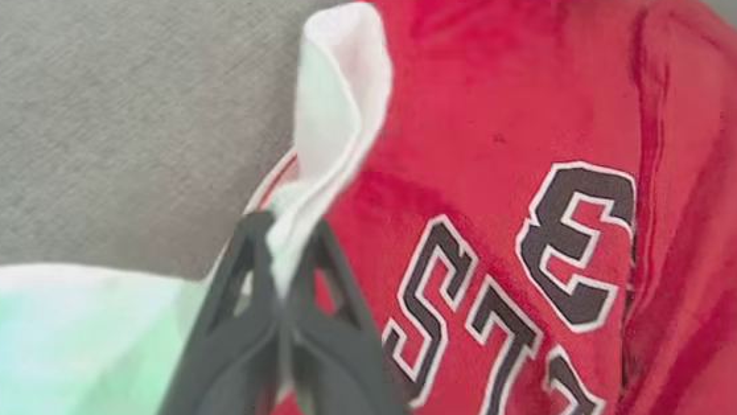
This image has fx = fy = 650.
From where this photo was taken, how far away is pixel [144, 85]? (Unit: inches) about 11.0 inches
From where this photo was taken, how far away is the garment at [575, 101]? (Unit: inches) about 12.6 inches
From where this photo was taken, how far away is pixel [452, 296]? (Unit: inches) about 10.1 inches
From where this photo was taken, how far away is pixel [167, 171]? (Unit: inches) about 10.1 inches
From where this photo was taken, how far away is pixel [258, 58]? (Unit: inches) about 11.8 inches
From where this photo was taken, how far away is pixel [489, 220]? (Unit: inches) about 10.8 inches
